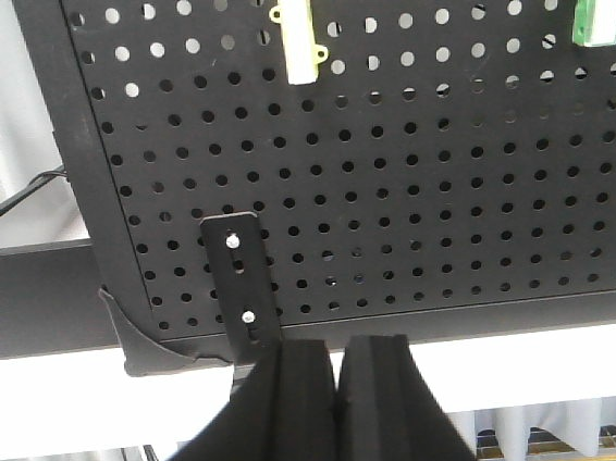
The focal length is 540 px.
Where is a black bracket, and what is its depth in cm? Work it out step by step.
Position in the image: (235, 249)
Edges: (216, 294), (270, 280)
Apparent size = √((270 - 216)² + (294 - 280)²) = 56 px
Actual size ≈ 3.0 cm
Depth = focal length × actual size / apparent size = 540 × 3.0 / 56 = 28.9 cm
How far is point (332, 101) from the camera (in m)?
0.254
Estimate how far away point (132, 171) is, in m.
0.265
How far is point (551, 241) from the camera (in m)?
0.288
